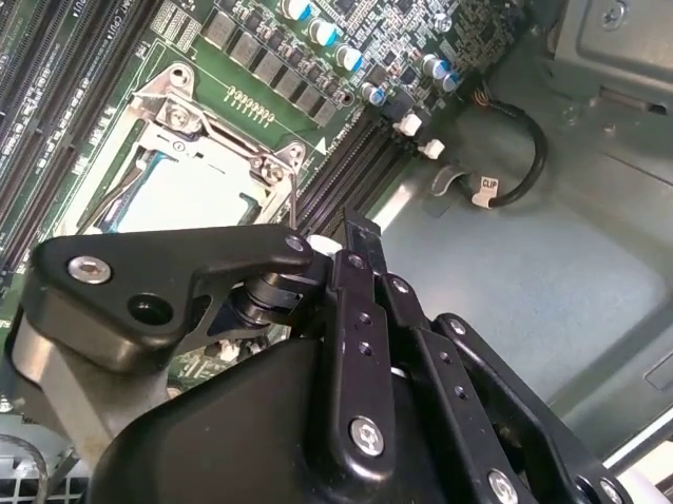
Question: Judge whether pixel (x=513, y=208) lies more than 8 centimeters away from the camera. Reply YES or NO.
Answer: YES

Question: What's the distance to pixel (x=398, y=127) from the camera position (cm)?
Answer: 18.3

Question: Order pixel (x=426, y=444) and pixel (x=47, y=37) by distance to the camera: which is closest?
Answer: pixel (x=426, y=444)

